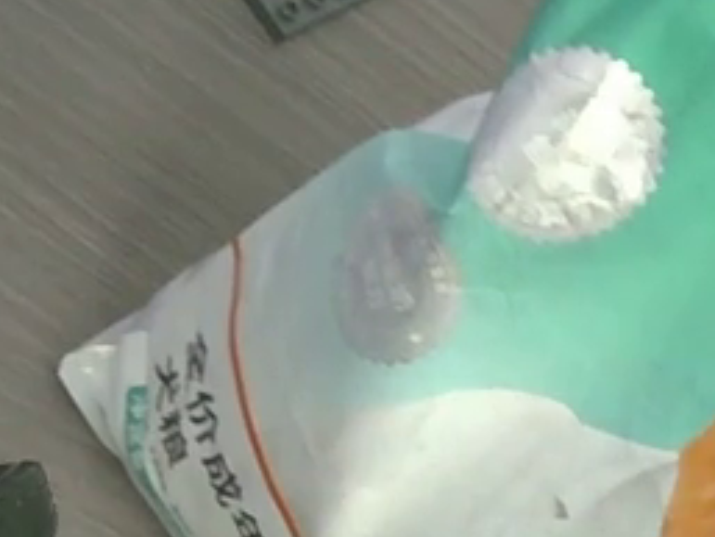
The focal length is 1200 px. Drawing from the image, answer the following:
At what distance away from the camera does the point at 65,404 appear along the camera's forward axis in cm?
42.7

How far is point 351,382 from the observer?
11.36 inches

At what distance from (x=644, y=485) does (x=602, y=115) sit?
0.085 m

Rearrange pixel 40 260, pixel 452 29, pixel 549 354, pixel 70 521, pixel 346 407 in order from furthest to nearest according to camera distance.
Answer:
pixel 452 29, pixel 40 260, pixel 70 521, pixel 346 407, pixel 549 354

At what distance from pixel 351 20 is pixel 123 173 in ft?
0.458

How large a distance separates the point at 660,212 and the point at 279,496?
131 mm

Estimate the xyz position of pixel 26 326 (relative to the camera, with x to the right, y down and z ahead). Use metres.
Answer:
(-0.117, 0.021, 0.432)

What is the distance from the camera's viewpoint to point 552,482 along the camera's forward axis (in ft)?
0.907

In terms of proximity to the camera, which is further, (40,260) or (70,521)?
(40,260)

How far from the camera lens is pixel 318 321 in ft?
0.976

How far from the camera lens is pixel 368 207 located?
0.929ft

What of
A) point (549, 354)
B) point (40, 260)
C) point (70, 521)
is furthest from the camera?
point (40, 260)

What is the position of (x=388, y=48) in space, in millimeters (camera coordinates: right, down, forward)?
(15, -99, 555)

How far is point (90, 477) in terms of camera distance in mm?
422

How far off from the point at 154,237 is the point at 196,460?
13.8cm

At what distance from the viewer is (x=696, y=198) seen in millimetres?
247

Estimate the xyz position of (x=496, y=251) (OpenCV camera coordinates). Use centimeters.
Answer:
(3.0, -0.3, 25.7)

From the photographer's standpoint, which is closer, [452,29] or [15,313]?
[15,313]

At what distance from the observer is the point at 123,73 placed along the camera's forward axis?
48.7 cm

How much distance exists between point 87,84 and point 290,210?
18.9 cm

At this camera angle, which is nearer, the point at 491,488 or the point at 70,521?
the point at 491,488

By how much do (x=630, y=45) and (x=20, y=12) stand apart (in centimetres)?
30.5

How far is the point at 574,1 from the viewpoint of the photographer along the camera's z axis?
243 millimetres
